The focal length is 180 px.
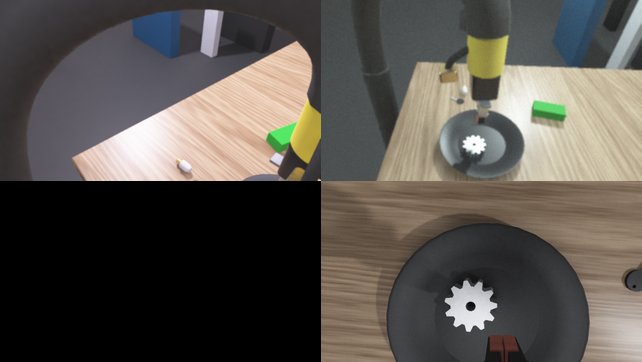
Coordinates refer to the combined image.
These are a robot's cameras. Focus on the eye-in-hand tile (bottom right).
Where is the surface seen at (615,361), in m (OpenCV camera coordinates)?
(0.159, 0.106, 0.207)

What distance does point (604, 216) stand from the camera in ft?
0.625

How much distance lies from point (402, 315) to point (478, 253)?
0.349 feet

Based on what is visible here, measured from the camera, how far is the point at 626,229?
191 millimetres

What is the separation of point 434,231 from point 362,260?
92 mm

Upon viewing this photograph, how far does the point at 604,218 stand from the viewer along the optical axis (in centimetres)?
19.1

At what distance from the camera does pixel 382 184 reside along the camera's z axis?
0.197 m

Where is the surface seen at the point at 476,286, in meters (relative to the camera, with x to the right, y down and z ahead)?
(-0.005, 0.015, 0.182)

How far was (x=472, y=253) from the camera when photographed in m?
0.191

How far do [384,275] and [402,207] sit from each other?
80 mm

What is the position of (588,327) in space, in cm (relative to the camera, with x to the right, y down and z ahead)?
(10.9, 5.7, 18.0)

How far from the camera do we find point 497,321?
0.670ft

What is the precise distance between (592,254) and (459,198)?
159mm

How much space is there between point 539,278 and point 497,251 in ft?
0.177

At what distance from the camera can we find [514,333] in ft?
0.672

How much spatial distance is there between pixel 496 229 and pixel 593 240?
0.109m

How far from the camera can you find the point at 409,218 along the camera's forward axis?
0.657 ft

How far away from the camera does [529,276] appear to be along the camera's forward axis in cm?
19.4
